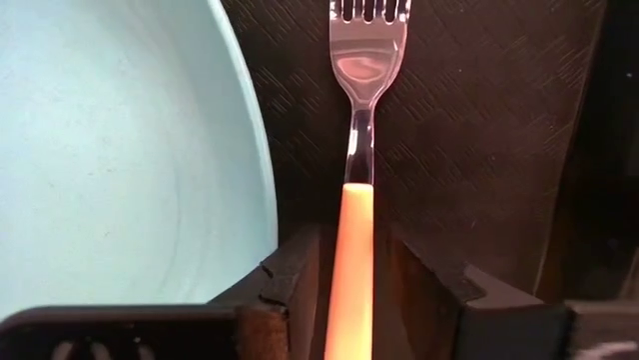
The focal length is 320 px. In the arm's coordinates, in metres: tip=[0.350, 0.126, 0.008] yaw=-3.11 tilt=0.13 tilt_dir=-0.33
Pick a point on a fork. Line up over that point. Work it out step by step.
Fork: at (360, 159)
Where the gripper would land: (356, 235)
Gap right in the picture ~ 0.000 m
Gap up in the picture ~ 0.024 m
Picture right, in the arm's axes = (cos(yaw), sin(yaw)) = (cos(-3.11), sin(-3.11)) = (-1.000, -0.032)
Picture up, in the arm's axes = (-sin(yaw), cos(yaw)) = (0.032, -1.000)
Move = gap right * picture right + gap up * picture up = 0.000 * (-1.000, -0.032) + 0.024 * (0.032, -1.000) = (0.001, -0.024) m
New position = tip + move = (0.350, 0.126) + (0.001, -0.024) = (0.351, 0.102) m
Length of the move = sqrt(0.001**2 + (-0.024)**2) = 0.024 m
Lined up before moving (within 0.02 m)? 0.024 >= 0.02, so no
